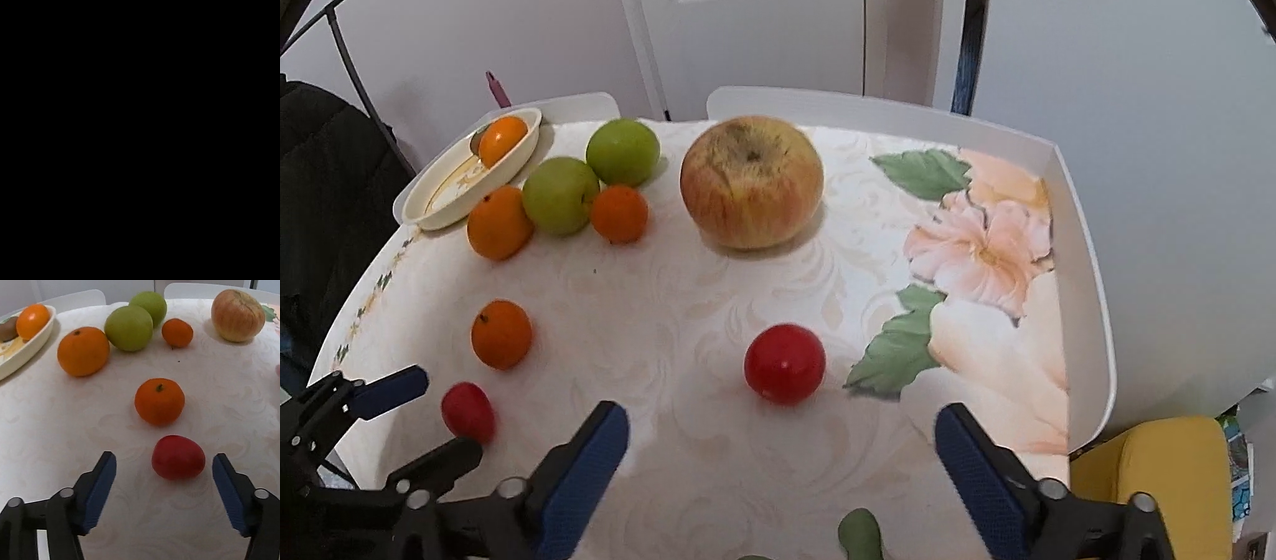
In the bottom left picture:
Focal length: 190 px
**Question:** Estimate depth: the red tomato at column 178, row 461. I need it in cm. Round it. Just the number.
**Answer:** 11

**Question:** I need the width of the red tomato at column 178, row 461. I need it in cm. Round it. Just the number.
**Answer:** 3

